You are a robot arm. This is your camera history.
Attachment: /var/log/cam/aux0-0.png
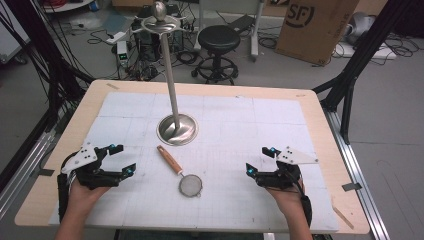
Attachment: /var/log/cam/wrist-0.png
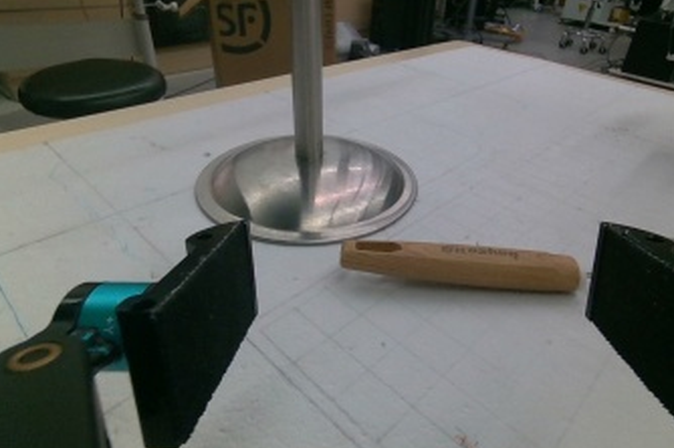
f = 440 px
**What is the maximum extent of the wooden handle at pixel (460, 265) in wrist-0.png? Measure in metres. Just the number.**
0.122

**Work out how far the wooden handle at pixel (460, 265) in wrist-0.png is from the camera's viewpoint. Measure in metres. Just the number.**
0.215

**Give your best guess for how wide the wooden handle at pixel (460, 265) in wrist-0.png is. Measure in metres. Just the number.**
0.020

